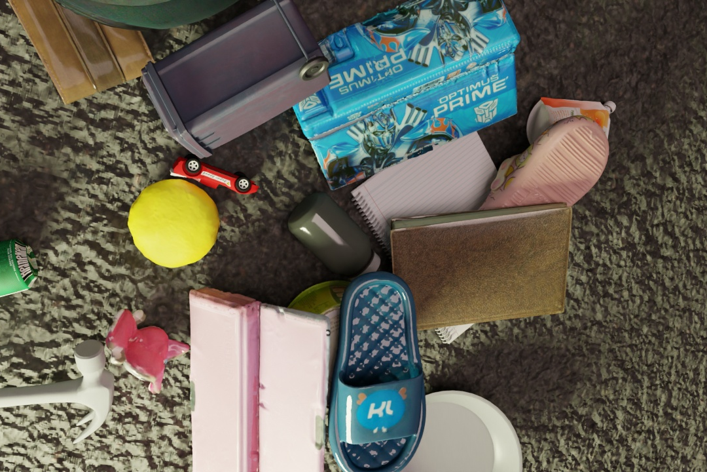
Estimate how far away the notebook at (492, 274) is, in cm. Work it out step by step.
Opposite edges: (392, 272), (568, 253)
Actual size ≈ 21.2 cm
Size in pixels = √((568 - 392)² + (272 - 253)²) = 177 px
Focal length ≈ 600 px
Distance from the camera = focal length × actual size / size in pixels = 600 × 21.2 / 177 = 71.9 cm
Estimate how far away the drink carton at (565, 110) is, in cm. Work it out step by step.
Opposite edges: (527, 118), (615, 109)
Actual size ≈ 11.3 cm
Size in pixels = √((615 - 527)² + (118 - 109)²) = 88 px
Distance from the camera = focal length × actual size / size in pixels = 600 × 11.3 / 88 = 77.0 cm
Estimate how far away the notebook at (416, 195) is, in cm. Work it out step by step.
Opposite edges: (376, 173), (471, 325)
Actual size ≈ 22.5 cm
Size in pixels = √((471 - 376)² + (325 - 173)²) = 179 px
Distance from the camera = focal length × actual size / size in pixels = 600 × 22.5 / 179 = 75.4 cm
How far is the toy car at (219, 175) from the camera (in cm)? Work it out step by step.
Opposite edges: (173, 163), (258, 188)
Actual size ≈ 9.4 cm
Size in pixels = √((258 - 173)² + (188 - 163)²) = 89 px
Distance from the camera = focal length × actual size / size in pixels = 600 × 9.4 / 89 = 63.4 cm
